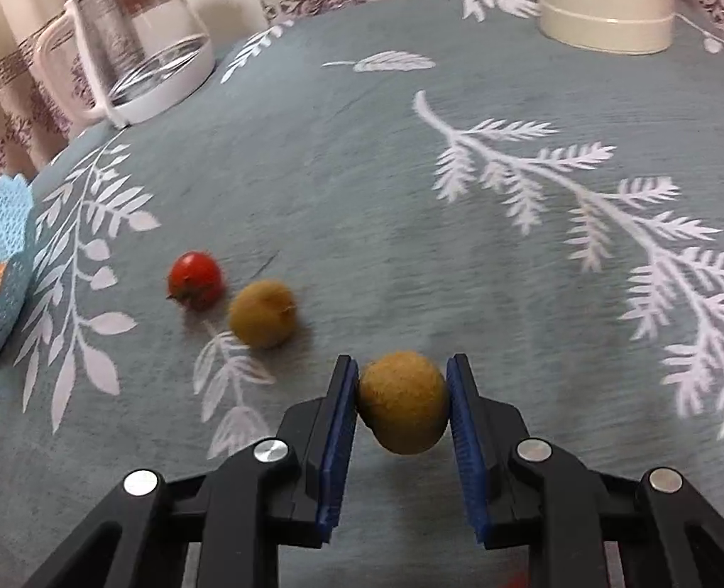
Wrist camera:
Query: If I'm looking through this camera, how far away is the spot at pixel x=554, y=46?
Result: 27.9 cm
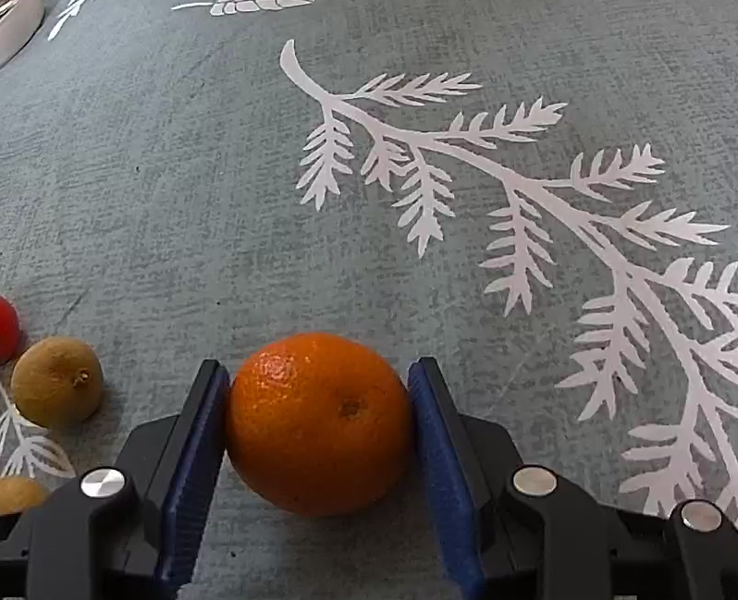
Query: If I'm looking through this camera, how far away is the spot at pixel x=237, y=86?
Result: 23.5 cm
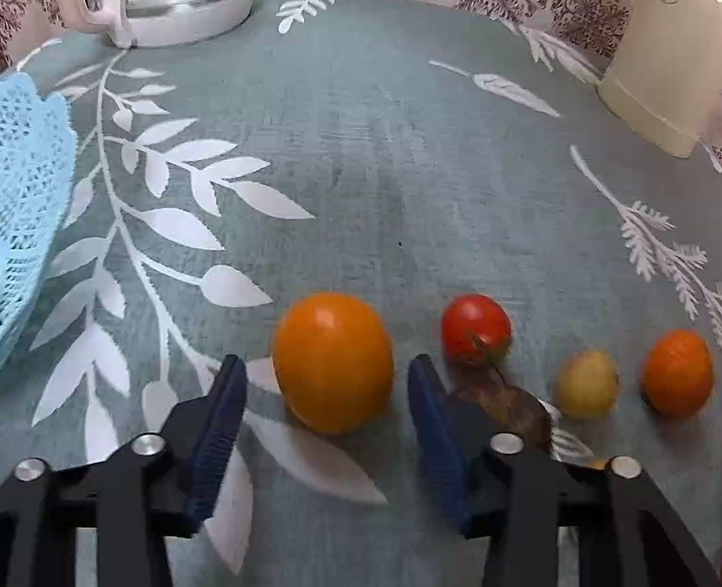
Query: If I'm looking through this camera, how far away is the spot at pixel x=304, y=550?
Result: 10.9 cm
